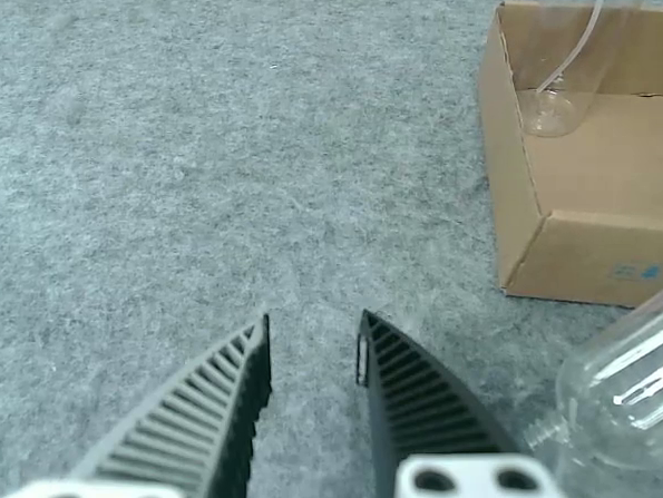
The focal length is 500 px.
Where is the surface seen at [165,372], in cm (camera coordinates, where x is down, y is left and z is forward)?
(5.5, 7.3, 22.1)

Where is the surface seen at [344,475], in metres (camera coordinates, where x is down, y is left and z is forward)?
(0.087, -0.005, 0.194)

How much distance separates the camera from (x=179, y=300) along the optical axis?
23.9 cm

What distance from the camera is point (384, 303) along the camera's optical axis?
238 mm

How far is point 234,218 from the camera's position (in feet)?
0.869

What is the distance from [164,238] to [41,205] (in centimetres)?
7.3

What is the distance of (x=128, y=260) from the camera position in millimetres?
252

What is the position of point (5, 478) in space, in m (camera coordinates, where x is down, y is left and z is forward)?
(0.089, 0.127, 0.193)

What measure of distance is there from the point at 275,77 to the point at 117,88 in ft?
0.337

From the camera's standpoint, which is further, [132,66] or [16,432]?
[132,66]

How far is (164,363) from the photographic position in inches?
8.74

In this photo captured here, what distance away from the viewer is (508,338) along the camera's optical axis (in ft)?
0.739

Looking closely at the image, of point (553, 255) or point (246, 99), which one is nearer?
point (553, 255)

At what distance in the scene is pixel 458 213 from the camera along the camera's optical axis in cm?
26.3

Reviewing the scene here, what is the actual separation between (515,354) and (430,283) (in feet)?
0.161

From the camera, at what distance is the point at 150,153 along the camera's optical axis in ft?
0.958

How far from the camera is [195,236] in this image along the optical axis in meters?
0.259

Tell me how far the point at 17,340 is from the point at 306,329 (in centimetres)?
13.1

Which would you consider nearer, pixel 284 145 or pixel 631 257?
pixel 631 257

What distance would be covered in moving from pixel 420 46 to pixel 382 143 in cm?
9.9

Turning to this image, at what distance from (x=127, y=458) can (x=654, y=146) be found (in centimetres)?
33.0
